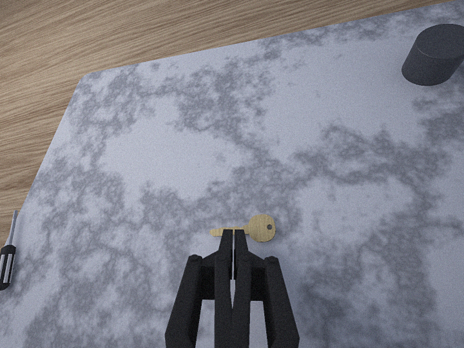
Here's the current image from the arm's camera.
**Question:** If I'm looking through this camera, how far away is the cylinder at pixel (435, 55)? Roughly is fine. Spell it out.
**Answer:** Six inches.

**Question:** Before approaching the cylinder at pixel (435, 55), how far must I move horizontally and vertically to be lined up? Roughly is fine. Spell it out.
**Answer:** Five inches right / five inches up.

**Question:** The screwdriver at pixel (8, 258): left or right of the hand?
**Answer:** Left.

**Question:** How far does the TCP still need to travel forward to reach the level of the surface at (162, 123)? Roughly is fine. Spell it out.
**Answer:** Four inches.

